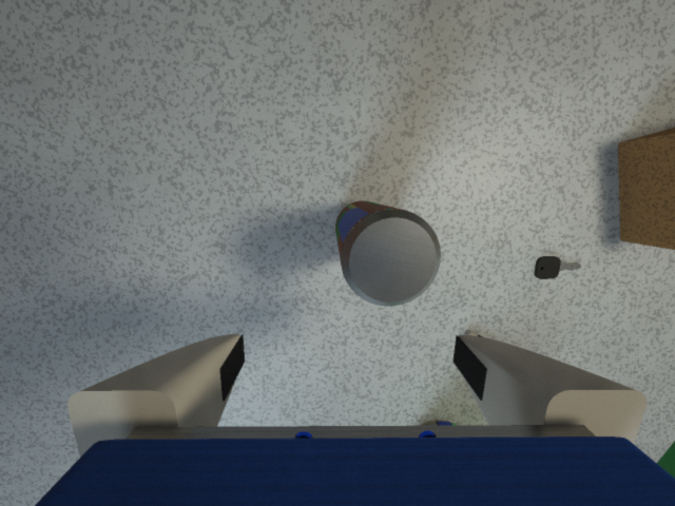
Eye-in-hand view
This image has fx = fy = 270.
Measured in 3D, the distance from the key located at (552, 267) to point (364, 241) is 258 millimeters.
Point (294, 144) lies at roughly 247 millimeters from the camera.
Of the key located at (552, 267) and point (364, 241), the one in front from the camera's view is point (364, 241).
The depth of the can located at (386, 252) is 135 millimeters.
